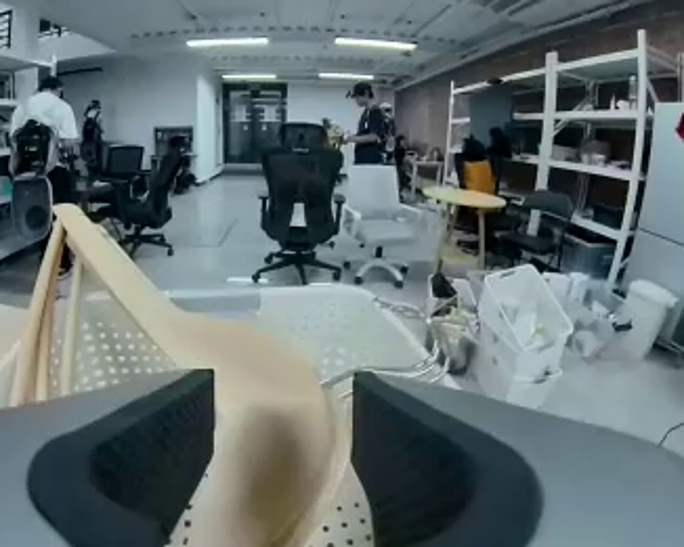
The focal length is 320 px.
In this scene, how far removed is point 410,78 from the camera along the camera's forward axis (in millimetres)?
4660

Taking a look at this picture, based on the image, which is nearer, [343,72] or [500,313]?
[500,313]

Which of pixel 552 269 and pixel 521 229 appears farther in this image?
pixel 521 229

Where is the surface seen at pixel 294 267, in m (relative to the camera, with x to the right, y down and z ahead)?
(-0.387, -0.047, 2.617)

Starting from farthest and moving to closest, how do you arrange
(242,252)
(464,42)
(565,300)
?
(464,42) → (242,252) → (565,300)

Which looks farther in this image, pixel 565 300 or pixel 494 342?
pixel 565 300

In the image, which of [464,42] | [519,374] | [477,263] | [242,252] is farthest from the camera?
[464,42]

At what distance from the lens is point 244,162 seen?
4.863 m

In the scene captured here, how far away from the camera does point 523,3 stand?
7.802ft

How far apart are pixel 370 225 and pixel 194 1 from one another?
3.670 meters

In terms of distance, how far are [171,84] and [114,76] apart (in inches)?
42.55

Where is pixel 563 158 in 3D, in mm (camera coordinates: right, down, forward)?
(2143, -996, 2675)

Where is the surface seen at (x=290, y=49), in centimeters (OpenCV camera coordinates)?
(-69.4, -346.3, 411.4)

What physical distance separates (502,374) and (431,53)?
16.511ft

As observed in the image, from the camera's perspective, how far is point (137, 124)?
4140 mm

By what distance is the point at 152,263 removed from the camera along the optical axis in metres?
2.410

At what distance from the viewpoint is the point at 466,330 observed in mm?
1638

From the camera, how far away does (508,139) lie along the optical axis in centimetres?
268.6

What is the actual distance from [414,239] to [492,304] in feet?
3.702

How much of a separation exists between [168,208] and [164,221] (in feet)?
0.419

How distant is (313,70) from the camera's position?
4.354 meters

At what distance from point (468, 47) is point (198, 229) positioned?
4910mm

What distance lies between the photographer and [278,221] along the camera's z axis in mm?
2068
